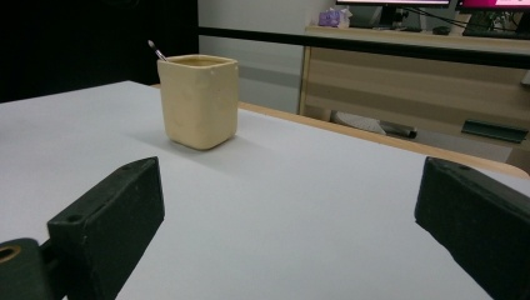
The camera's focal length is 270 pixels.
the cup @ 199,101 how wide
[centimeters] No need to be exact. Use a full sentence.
For the cup @ 199,101, the width is 9 centimeters.
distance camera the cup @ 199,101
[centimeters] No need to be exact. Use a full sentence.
The depth of the cup @ 199,101 is 32 centimeters.
